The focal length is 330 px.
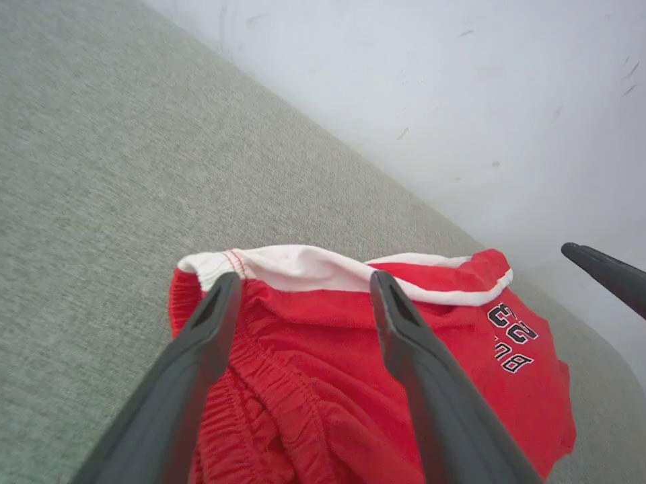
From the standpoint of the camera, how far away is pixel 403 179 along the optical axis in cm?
49.7

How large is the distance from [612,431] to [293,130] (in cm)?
40.3

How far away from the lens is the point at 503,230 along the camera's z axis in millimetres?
528

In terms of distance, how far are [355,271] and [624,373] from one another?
17.54 inches

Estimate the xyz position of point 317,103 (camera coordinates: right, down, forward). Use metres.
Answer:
(-0.009, -0.187, 0.441)

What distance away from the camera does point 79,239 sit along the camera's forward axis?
0.459ft

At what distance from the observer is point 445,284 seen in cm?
23.2

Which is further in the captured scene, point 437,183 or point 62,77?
point 437,183

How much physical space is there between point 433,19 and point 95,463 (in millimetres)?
426

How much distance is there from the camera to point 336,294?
0.172 m

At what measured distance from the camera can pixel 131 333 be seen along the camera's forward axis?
0.437 ft

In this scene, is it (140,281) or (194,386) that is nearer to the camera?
(194,386)

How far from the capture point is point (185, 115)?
217 mm

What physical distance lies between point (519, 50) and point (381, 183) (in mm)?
213

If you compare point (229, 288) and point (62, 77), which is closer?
point (229, 288)

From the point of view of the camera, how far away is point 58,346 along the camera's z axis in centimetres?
11.8

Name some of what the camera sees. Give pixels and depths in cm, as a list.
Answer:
- garment [319,376]: 15.4 cm

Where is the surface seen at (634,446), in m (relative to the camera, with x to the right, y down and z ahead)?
(0.304, 0.200, 0.316)
